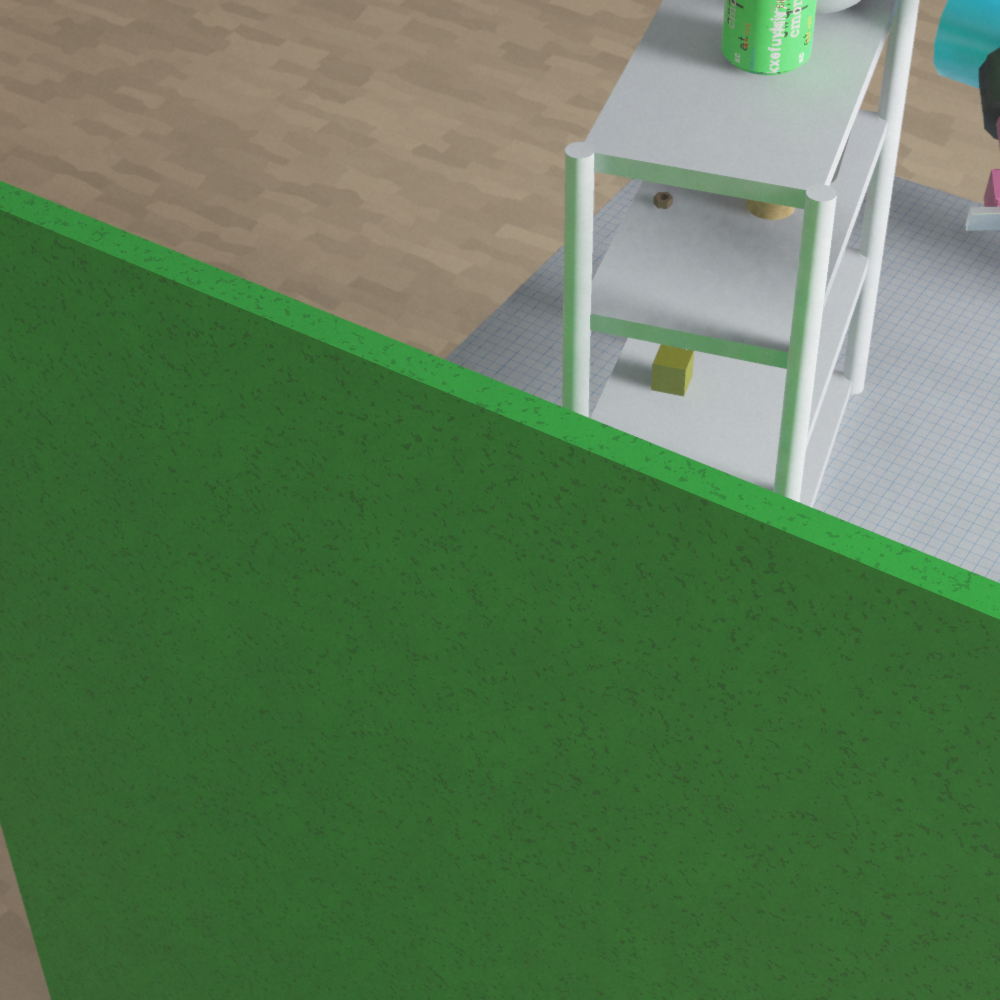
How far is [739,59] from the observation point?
56.34 inches

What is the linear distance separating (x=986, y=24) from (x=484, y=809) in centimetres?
68.2

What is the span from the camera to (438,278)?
3228mm

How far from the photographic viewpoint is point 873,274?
1747 millimetres

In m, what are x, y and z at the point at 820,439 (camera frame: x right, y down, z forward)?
(0.280, -0.053, 1.770)

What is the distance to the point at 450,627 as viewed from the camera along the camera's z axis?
1069mm

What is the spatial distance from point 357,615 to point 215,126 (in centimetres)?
258.7

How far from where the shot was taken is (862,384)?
1.835m

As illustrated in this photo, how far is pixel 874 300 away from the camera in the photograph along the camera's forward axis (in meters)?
1.770

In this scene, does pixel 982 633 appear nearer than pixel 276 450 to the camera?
Yes

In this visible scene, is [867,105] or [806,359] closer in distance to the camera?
[806,359]

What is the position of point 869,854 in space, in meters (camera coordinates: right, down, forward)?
(0.180, 0.172, 0.986)

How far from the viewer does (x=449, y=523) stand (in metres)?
1.016

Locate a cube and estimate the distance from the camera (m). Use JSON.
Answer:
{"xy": [672, 370], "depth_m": 1.589}

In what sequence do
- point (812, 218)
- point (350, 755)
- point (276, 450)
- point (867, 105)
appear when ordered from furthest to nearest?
point (867, 105) → point (812, 218) → point (350, 755) → point (276, 450)

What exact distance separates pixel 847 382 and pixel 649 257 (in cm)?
38.3

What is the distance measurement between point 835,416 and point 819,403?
19.6cm

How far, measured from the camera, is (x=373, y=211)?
11.041 feet
